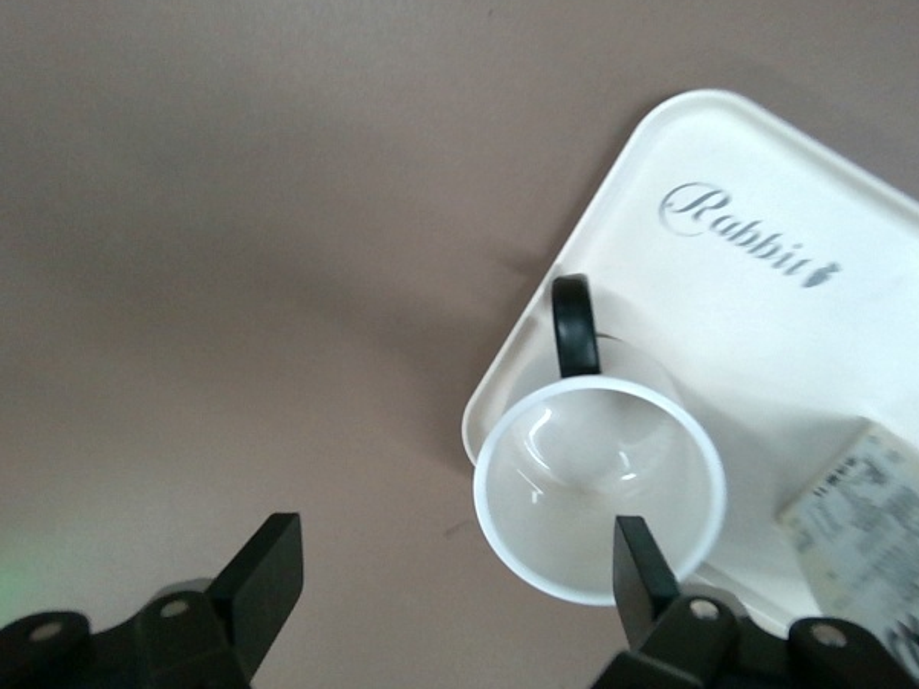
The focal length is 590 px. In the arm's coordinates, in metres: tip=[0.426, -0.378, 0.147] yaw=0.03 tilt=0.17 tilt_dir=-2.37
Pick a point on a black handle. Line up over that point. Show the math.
Black handle: at (575, 336)
Spot straight below the gripper: (488, 456)
Gap right in the picture ≈ 0.032 m
Gap up in the picture ≈ 0.045 m
Picture right, in the arm's axes = (cos(yaw), sin(yaw)) = (cos(0.03), sin(0.03)) = (1.000, 0.030)
Picture up, in the arm's axes = (-sin(yaw), cos(yaw)) = (-0.030, 1.000)
Move = gap right * picture right + gap up * picture up = 0.032 * (1.000, 0.030) + 0.045 * (-0.030, 1.000) = (0.031, 0.046) m
Target = tip + move = (0.426, -0.378) + (0.031, 0.046) = (0.457, -0.332) m
Length of the move = sqrt(0.031^2 + 0.046^2) = 0.055 m
Lined up already (within 0.02 m)? 0.055 >= 0.02, so no
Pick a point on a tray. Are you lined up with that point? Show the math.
Tray: at (803, 298)
Spot straight below the gripper: (488, 456)
Gap right in the picture ≈ 0.141 m
Gap up in the picture ≈ 0.049 m
Picture right, in the arm's axes = (cos(yaw), sin(yaw)) = (cos(0.03), sin(0.03)) = (1.000, 0.030)
Picture up, in the arm's axes = (-sin(yaw), cos(yaw)) = (-0.030, 1.000)
Move = gap right * picture right + gap up * picture up = 0.141 * (1.000, 0.030) + 0.049 * (-0.030, 1.000) = (0.140, 0.053) m
Target = tip + move = (0.426, -0.378) + (0.140, 0.053) = (0.566, -0.325) m
Length of the move = sqrt(0.140^2 + 0.053^2) = 0.150 m
Lined up (within 0.02 m)? 0.150 >= 0.02, so no
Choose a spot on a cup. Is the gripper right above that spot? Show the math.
Cup: at (597, 443)
Spot straight below the gripper: (488, 456)
Gap right in the picture ≈ 0.045 m
Gap up in the picture ≈ -0.028 m, after correcting for the viewing angle (in raw pixels, the point is above the landing spot)
Picture right, in the arm's axes = (cos(yaw), sin(yaw)) = (cos(0.03), sin(0.03)) = (1.000, 0.030)
Picture up, in the arm's axes = (-sin(yaw), cos(yaw)) = (-0.030, 1.000)
Move = gap right * picture right + gap up * picture up = 0.045 * (1.000, 0.030) + (-0.028) * (-0.030, 1.000) = (0.046, -0.027) m
Target = tip + move = (0.426, -0.378) + (0.046, -0.027) = (0.472, -0.405) m
Length of the move = sqrt(0.046^2 + (-0.027)^2) = 0.053 m
Lined up (within 0.02 m)? 0.053 >= 0.02, so no
